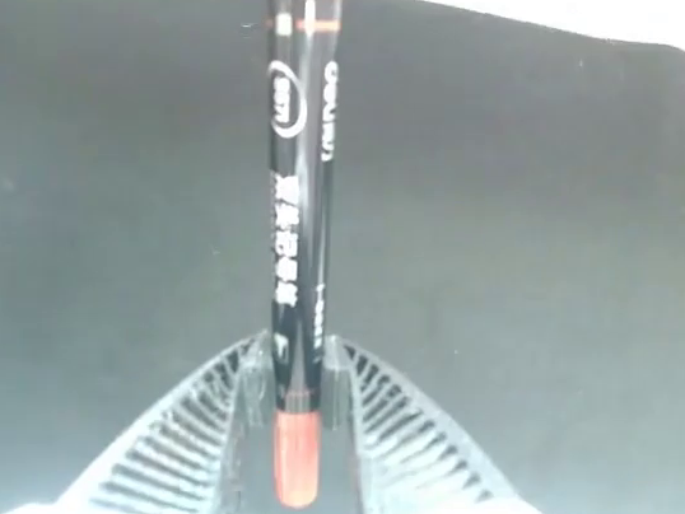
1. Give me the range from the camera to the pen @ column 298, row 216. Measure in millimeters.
111
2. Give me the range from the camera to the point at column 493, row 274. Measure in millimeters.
289
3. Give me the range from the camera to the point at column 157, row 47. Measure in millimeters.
316
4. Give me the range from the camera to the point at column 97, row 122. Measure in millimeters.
304
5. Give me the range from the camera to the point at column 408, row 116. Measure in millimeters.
311
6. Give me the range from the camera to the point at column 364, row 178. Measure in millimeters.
302
